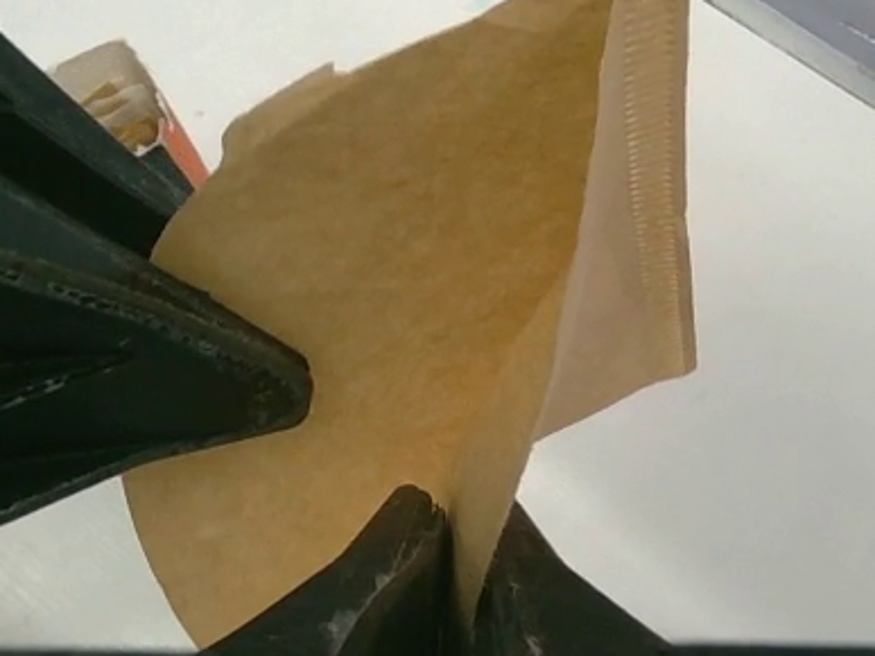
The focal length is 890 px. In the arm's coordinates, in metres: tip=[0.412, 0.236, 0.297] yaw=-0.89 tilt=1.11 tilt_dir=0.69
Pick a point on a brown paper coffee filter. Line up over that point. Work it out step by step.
Brown paper coffee filter: pixel (451, 216)
Spot straight below the gripper: (452, 499)
Offset right in the image ≈ 0.002 m
Offset up in the image ≈ 0.032 m
Image right, in the arm's axes = (cos(yaw), sin(yaw)) = (cos(-0.89), sin(-0.89)) = (0.629, -0.777)
Image up, in the arm's axes = (-sin(yaw), cos(yaw)) = (0.777, 0.629)
Move = offset right × image right + offset up × image up = 0.002 × (0.629, -0.777) + 0.032 × (0.777, 0.629) = (0.026, 0.019) m
New position = tip + move = (0.412, 0.236) + (0.026, 0.019) = (0.438, 0.255) m
Distance to move = √(0.026² + 0.019²) = 0.032 m
Already lined up (within 0.02 m)? 0.032 ≥ 0.02, so no
